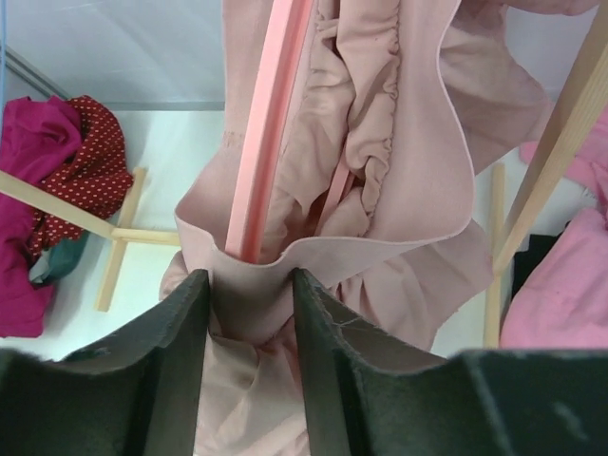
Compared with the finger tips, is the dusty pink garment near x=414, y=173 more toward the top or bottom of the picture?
Top.

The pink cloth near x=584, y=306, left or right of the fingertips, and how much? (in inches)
Right by 13.3in.

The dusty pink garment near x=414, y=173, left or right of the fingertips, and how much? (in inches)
Right by 2.7in.

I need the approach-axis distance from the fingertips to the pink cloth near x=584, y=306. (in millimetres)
Around 119mm.

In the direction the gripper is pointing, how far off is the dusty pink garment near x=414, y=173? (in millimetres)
Around 43mm.

